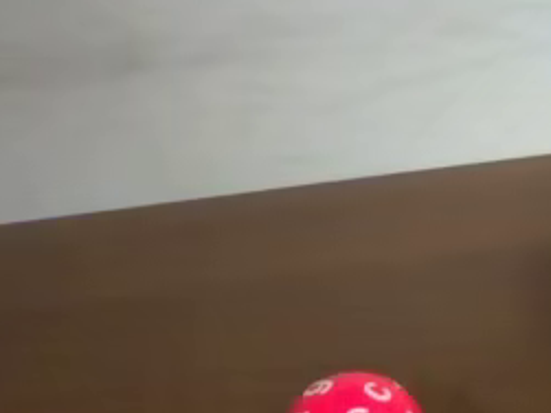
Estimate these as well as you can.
[request] I need the actual distance from the spot at pixel (150,260) to the spot at pixel (211,40), not the on-screen one. In metres, please.
[reply] 0.181 m
[request] Give the depth of the spot at pixel (93,196) relative to the camera. In metres, please.
[reply] 0.664 m
[request] Do you think the spot at pixel (246,174) or the spot at pixel (268,291) is closer to the camera?
[reply] the spot at pixel (268,291)
